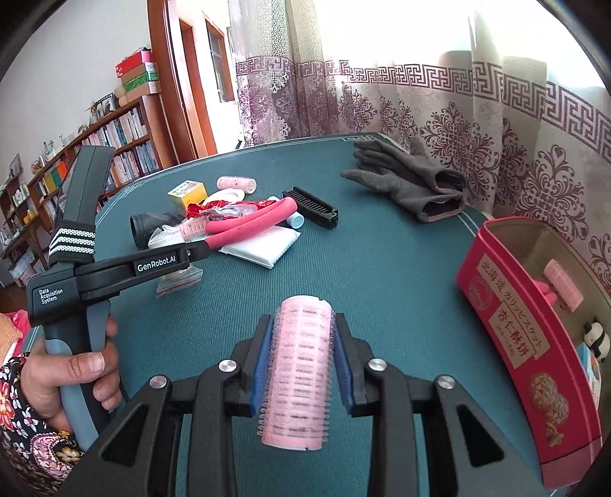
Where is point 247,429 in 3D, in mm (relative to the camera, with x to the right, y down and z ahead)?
(-36, 114, 125)

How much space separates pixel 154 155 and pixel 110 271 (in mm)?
1490

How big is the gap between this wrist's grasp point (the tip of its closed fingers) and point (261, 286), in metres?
0.100

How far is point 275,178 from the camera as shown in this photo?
394 mm

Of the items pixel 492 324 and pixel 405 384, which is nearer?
pixel 405 384

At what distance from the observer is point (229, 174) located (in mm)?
439

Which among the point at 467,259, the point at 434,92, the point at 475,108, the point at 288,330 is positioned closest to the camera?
the point at 288,330

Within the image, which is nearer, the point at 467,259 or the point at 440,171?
the point at 467,259

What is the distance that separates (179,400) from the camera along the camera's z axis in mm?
62

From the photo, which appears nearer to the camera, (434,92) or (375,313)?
(375,313)

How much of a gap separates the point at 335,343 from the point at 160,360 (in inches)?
6.48

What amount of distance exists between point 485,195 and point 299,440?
34.3 cm

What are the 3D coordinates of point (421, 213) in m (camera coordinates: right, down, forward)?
(0.142, -0.056, 0.247)

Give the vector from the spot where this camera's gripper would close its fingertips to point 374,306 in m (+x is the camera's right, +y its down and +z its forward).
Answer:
(0.060, 0.002, 0.060)

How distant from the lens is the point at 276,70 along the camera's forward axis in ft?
1.513

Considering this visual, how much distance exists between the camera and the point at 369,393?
0.068 metres

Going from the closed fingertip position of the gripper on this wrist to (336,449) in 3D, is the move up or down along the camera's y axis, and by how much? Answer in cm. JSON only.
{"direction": "down", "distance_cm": 8.1}

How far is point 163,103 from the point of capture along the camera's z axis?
1.064 m

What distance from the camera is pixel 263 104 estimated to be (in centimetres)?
51.9

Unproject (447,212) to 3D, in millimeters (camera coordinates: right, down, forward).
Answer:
(189, -62, 255)

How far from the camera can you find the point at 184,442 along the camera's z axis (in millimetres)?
114

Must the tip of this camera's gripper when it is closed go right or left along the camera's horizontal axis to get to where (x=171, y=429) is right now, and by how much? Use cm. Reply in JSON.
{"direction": "left", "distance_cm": 4.4}

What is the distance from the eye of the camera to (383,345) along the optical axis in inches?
6.36

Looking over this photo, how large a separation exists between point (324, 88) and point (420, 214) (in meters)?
0.515

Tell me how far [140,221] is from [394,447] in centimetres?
35.8

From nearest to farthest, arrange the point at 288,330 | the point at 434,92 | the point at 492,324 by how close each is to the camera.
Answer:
the point at 288,330, the point at 492,324, the point at 434,92

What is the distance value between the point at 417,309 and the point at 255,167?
1.322 ft
